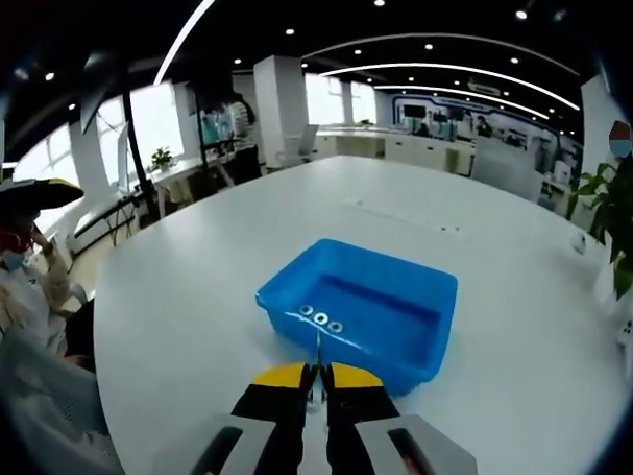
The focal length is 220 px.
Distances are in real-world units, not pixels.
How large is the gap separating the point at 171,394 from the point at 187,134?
14.332ft

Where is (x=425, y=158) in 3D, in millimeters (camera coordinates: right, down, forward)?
(1193, -892, 2105)

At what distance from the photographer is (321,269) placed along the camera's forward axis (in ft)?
0.881

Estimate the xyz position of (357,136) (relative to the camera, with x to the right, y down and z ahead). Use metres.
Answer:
(0.524, -1.325, 2.631)

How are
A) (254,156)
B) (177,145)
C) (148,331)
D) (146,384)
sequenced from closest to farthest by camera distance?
(146,384)
(148,331)
(254,156)
(177,145)

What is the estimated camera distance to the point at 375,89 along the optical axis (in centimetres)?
509.2

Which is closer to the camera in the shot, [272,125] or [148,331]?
[148,331]

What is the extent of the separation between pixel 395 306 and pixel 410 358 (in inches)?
2.65

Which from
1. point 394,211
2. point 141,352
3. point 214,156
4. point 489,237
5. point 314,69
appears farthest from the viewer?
point 314,69

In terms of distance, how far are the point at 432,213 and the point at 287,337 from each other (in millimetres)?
402

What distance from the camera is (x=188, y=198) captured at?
2465 mm

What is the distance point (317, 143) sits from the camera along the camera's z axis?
2987mm

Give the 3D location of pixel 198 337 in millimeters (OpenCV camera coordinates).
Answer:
(-135, 111, 206)

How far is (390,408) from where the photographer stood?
2.12 inches

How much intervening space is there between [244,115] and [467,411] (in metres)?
2.225

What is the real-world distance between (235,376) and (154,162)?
120.35 inches

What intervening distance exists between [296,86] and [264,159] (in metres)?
1.561

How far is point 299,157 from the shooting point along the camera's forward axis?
2.209m

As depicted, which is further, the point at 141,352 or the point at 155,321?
the point at 155,321

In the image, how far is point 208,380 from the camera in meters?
0.161

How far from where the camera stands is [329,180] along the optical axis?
0.696 meters

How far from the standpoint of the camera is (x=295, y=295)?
9.32 inches
